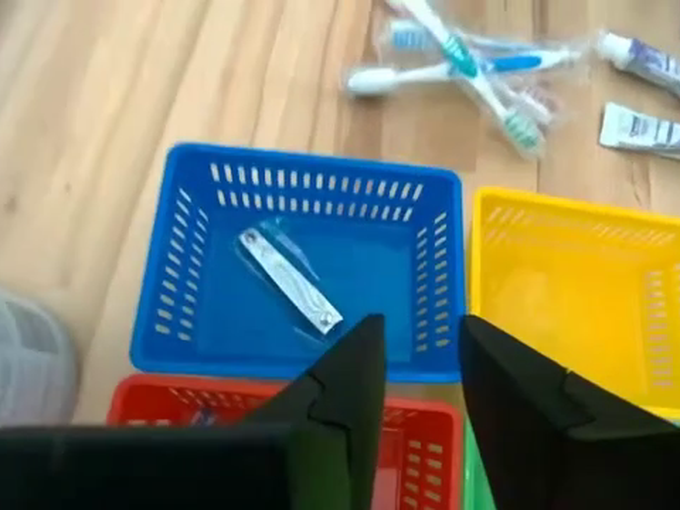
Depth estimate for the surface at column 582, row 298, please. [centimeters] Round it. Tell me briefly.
Roughly 29 centimeters from the viewpoint.
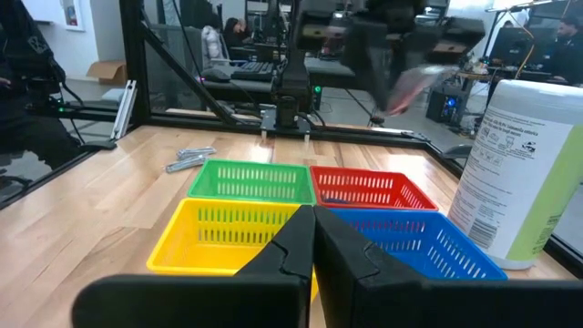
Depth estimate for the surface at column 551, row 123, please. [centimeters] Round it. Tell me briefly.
Roughly 29 centimeters from the viewpoint.
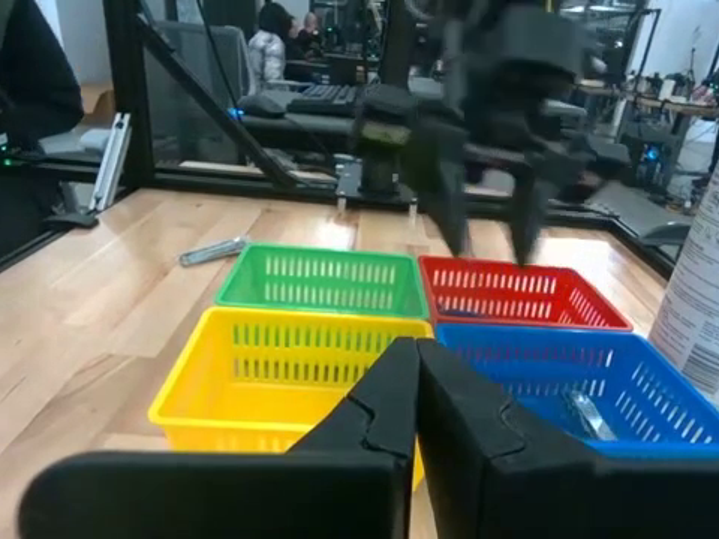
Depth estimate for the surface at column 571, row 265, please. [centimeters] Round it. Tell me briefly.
Roughly 61 centimeters from the viewpoint.
